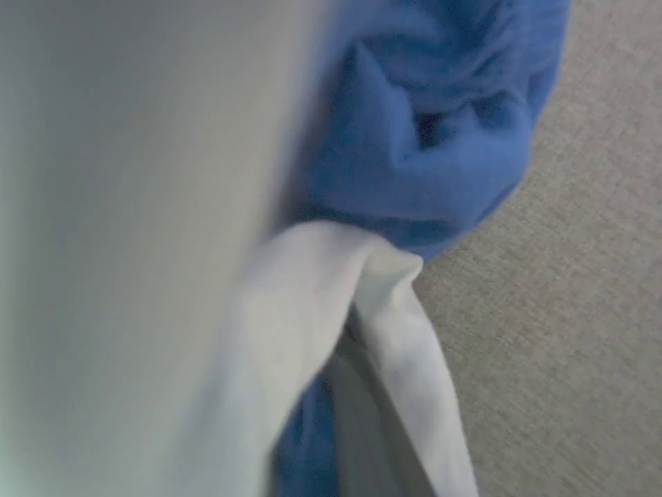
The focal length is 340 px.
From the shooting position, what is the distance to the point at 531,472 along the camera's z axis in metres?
0.090

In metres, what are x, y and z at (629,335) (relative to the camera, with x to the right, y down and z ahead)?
(0.088, 0.026, 0.097)

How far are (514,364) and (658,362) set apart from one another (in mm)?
44

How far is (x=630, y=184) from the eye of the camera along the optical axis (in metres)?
0.108

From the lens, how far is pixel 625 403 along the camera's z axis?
0.307 feet

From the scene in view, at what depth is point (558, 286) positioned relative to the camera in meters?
0.101

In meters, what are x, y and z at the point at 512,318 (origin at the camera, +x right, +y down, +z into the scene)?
(0.053, 0.021, 0.099)

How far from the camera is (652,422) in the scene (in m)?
0.092

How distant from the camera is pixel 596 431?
3.62 inches

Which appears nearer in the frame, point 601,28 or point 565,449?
point 565,449

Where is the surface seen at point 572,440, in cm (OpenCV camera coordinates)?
(6.8, 5.4, 9.1)

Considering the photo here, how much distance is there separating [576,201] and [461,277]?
1.76 inches

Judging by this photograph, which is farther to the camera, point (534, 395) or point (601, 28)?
point (601, 28)

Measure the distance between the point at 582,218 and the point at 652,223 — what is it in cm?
2.3

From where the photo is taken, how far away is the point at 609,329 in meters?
0.098

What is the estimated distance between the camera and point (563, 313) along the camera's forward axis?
0.099 metres

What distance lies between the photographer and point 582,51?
11.9 cm

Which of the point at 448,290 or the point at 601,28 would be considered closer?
the point at 448,290

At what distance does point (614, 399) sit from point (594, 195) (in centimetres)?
6.1

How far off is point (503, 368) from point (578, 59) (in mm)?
109

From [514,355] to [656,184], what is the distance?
0.243ft
